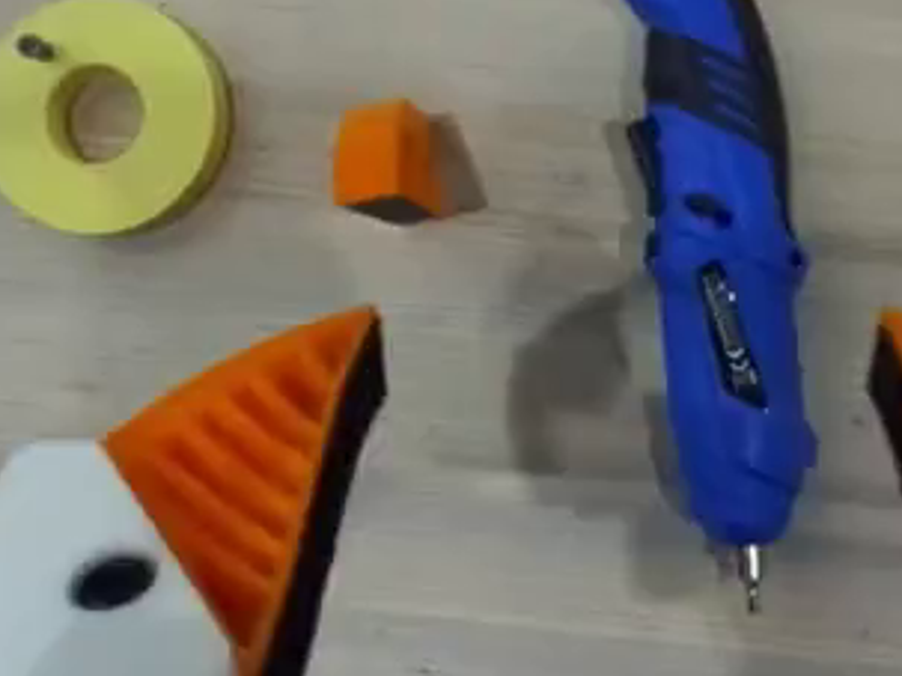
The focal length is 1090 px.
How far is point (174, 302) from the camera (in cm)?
41.6
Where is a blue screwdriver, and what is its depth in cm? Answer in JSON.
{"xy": [724, 260], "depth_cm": 37.0}
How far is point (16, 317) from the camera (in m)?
0.418
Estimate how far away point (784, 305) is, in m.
0.376
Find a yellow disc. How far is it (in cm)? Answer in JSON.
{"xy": [90, 34], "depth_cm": 40.4}
